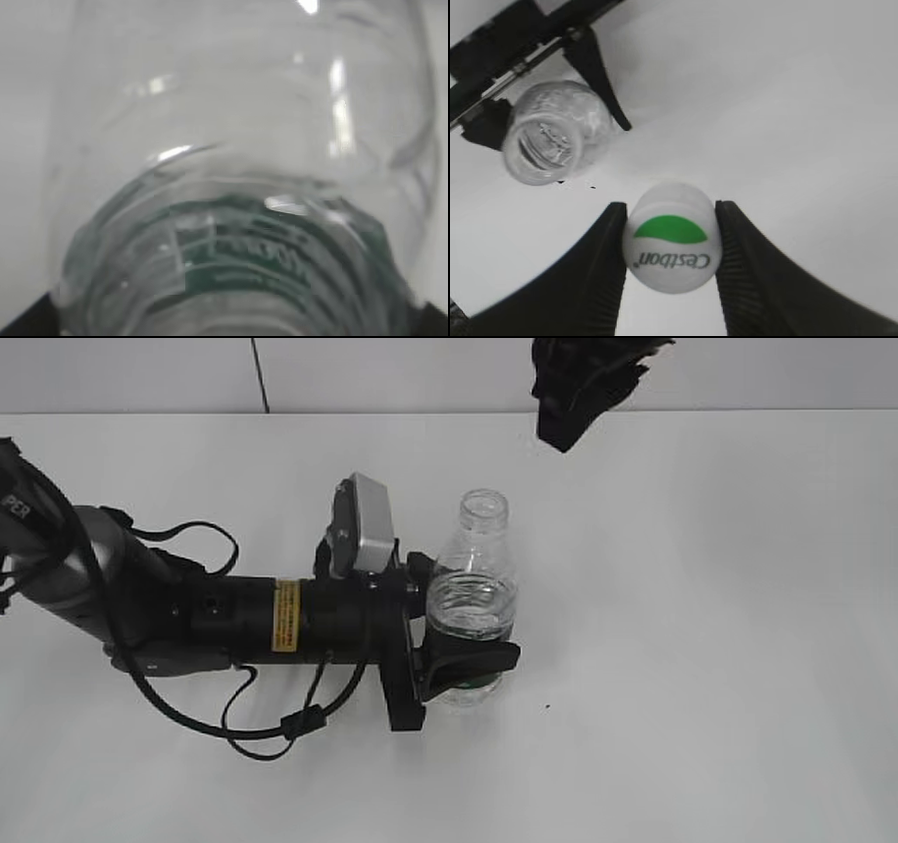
Taking depth into account, the point at column 67, row 18 and the point at column 159, row 51 are 14 cm apart.
The estimated depth of the point at column 159, row 51 from the camera is 41 cm.
Looking through the camera, the point at column 115, row 35 is about 44 cm away.
A string stretched from the point at column 115, row 35 to the point at column 213, row 58 would measure 10 cm.
For the point at column 50, row 179 versus the point at column 447, row 262, closer to the camera is the point at column 447, row 262.
Between the point at column 293, row 123 and the point at column 213, row 58, the one more in the foreground is the point at column 293, row 123.
From where the picture was taken, the point at column 67, row 18 is about 49 cm away.
The point at column 293, row 123 lies at a distance from the point at column 50, row 179 of about 15 cm.
